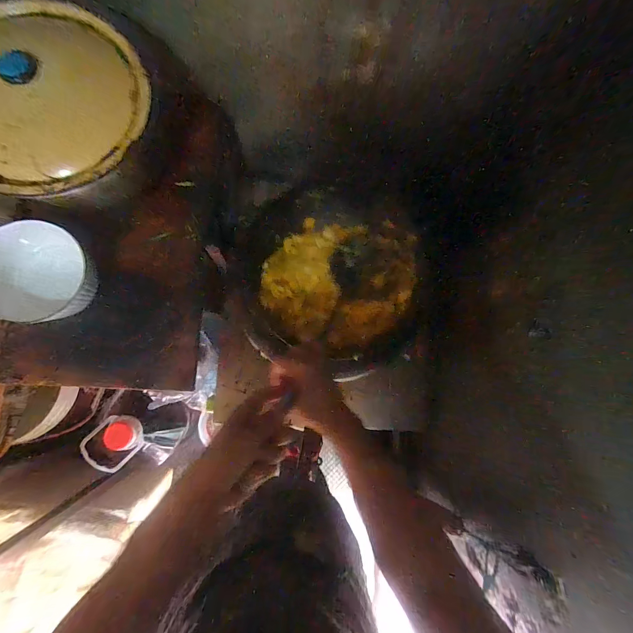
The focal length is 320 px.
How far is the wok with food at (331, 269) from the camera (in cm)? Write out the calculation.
Endpoints: (336, 185), (336, 381)
Physical size ≈ 36.8 cm
Size in the image = 381 - 185 = 196 px
Distance = focal length * physical size / size in the image = 320 * 36.8 / 196 = 60.1 cm
